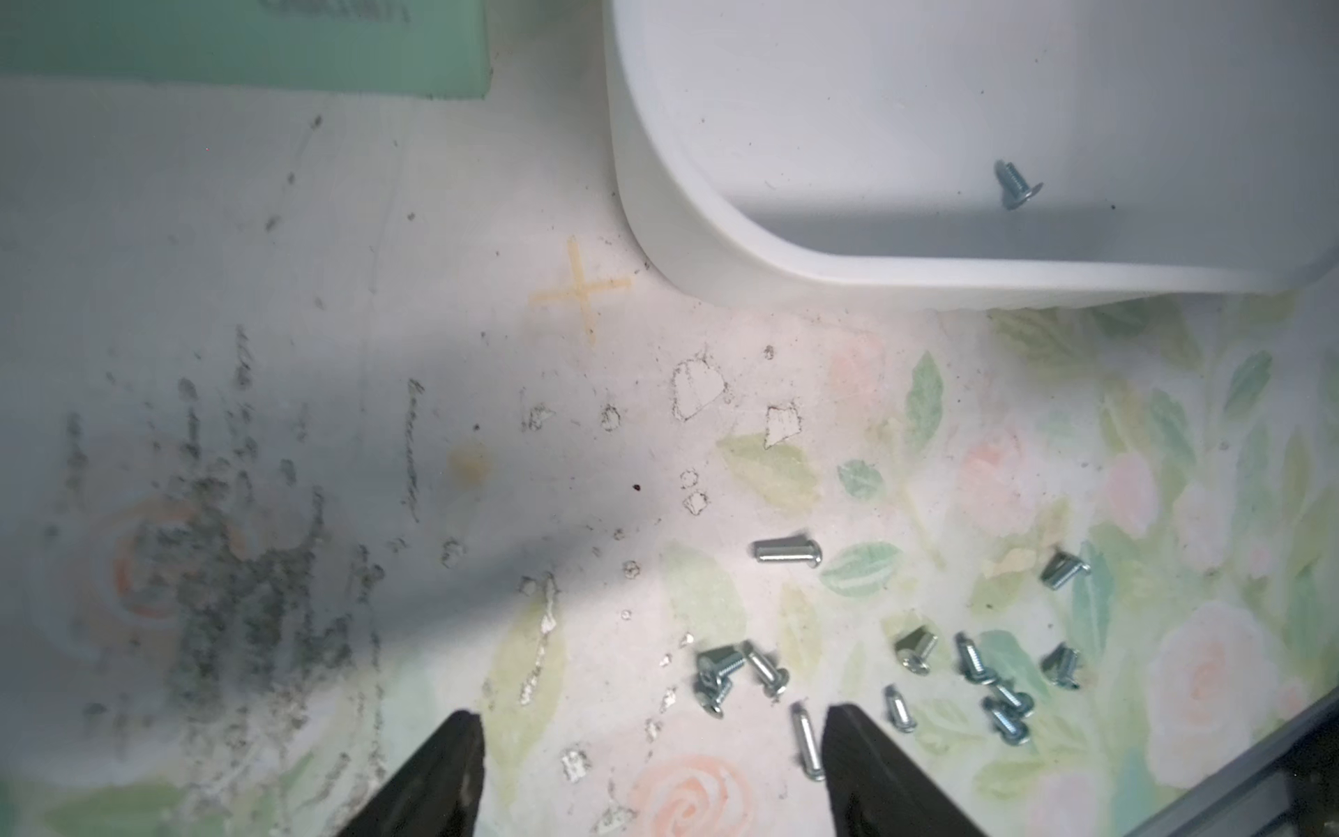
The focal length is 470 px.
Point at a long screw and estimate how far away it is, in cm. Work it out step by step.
Position in the image: (806, 737)
Opposite edges: (796, 702), (816, 781)
Apparent span = √((816 - 796)² + (781 - 702)²) = 81 px
True span ≈ 3.0 cm
Distance = focal length · true span / apparent span = 470 · 3.0 / 81 = 17.4 cm
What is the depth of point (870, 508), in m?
0.185
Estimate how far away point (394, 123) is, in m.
0.139
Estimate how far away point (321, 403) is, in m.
0.138
